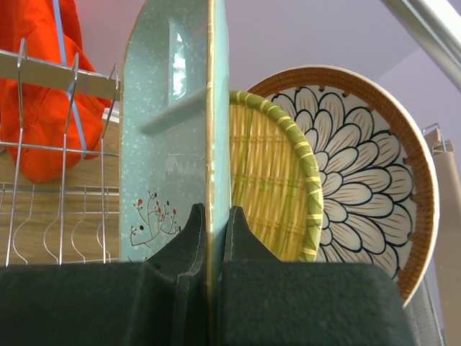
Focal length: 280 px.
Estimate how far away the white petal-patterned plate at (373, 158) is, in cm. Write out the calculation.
Physical size ≈ 15.5 cm
Edge pixels: (317, 66), (409, 299)
Apparent size = sqrt((409 - 317)^2 + (299 - 66)^2) = 251 px
Distance = focal length * physical size / apparent size = 280 * 15.5 / 251 = 17.3 cm
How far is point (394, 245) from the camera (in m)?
0.165
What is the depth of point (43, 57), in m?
0.269
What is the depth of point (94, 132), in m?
0.289
